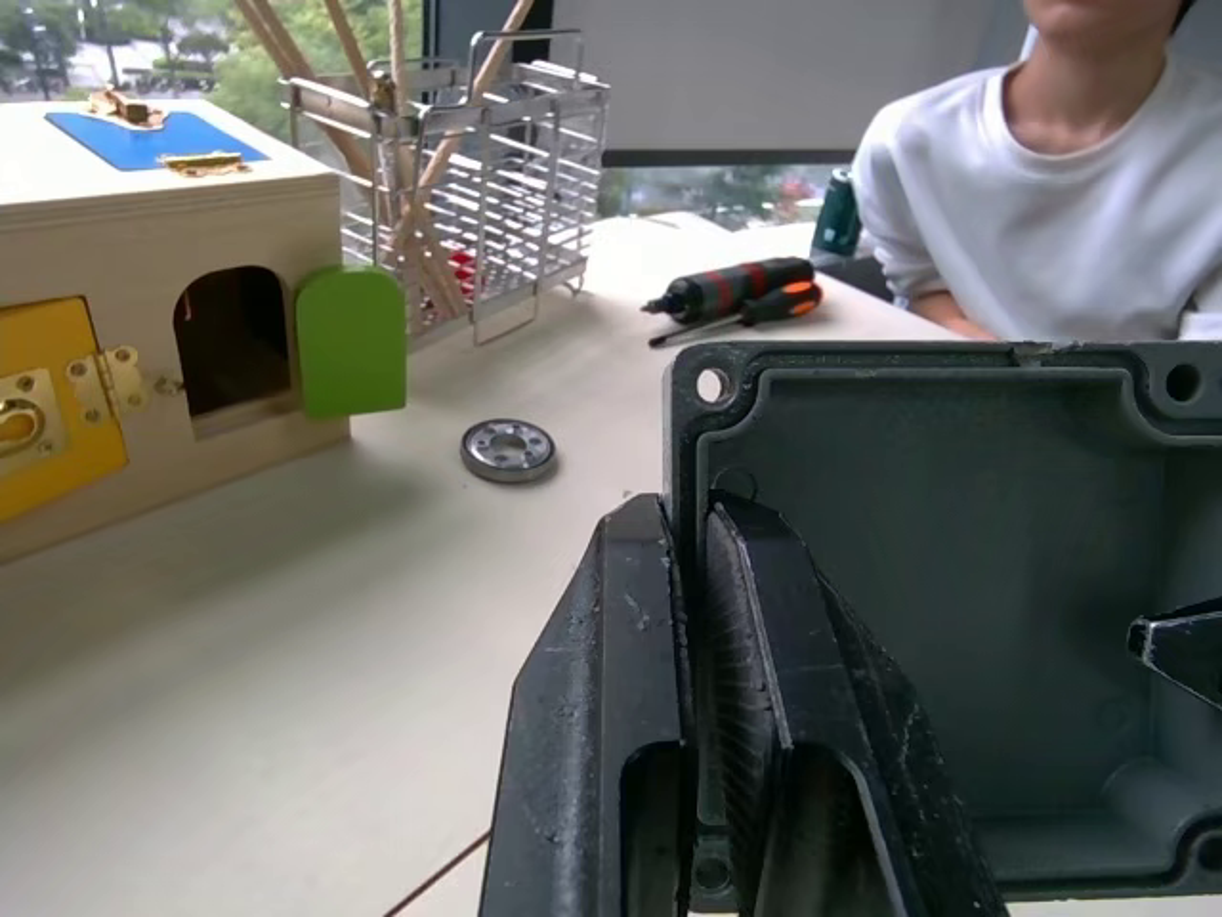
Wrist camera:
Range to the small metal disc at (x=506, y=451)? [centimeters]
38.5 cm.
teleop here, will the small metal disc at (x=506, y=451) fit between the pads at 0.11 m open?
yes
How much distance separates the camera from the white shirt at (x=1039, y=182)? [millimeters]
The white shirt at (x=1039, y=182) sits about 743 mm away.
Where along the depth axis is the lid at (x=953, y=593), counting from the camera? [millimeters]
109 mm, roughly.
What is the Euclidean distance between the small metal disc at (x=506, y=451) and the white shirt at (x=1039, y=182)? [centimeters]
That's roughly 66.1 cm.
